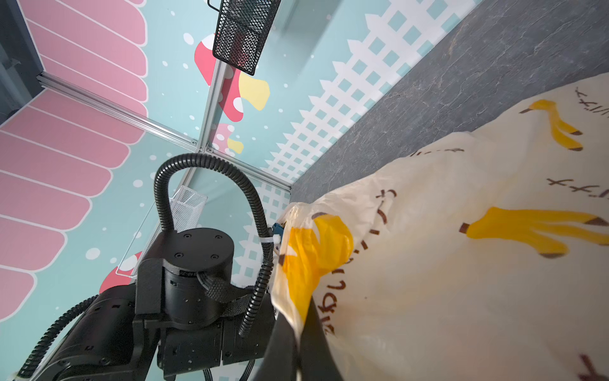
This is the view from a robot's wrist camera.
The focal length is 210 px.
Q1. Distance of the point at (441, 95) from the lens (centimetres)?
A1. 40.9 cm

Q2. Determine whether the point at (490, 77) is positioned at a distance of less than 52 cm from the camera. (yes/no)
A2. Yes

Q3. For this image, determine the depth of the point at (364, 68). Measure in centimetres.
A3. 57.4 cm

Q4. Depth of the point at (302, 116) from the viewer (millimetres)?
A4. 721 mm

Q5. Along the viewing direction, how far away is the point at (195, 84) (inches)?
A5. 26.8 in

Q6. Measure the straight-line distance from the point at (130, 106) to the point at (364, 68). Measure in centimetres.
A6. 81.8 cm

